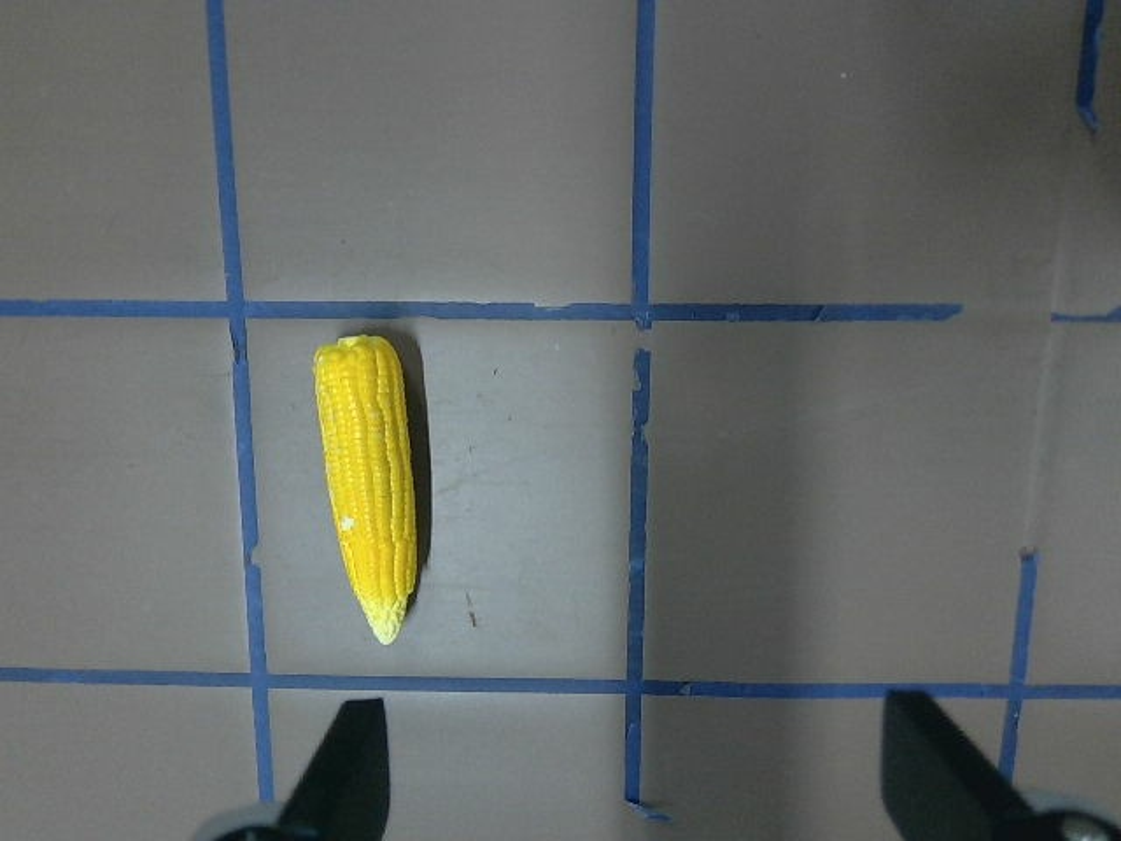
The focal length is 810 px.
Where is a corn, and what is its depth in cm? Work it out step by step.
Location: (359, 384)
Opposite edges: (353, 336), (390, 642)
Size in pixels = sqrt((390 - 353)**2 + (642 - 336)**2) = 308 px
True size ~ 18.4 cm
Depth = focal length * true size / size in pixels = 810 * 18.4 / 308 = 48.4 cm
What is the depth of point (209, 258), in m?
0.475
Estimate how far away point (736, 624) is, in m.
0.510
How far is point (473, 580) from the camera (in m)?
0.509
